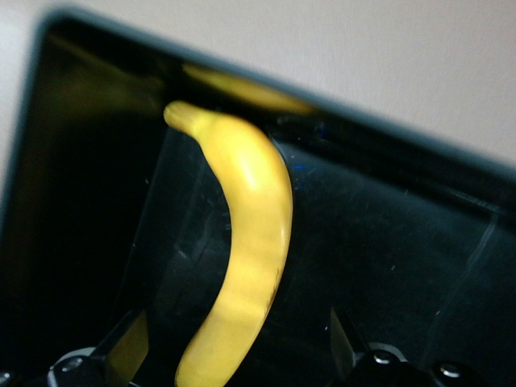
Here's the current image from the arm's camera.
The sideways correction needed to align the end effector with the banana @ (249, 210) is 0.005 m to the right.
